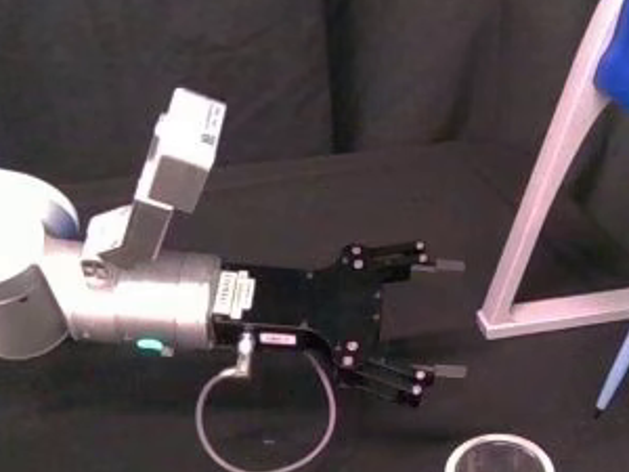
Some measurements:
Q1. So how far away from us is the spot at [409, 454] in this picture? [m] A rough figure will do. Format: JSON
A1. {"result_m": 0.54}

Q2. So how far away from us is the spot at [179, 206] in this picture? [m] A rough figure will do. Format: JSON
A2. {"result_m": 0.40}

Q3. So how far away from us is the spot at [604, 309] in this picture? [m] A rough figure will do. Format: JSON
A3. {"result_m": 0.66}

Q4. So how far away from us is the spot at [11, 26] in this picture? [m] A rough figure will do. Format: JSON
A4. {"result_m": 0.82}

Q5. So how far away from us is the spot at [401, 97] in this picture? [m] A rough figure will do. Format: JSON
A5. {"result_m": 0.92}

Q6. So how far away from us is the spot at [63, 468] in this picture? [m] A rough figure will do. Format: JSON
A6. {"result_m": 0.54}

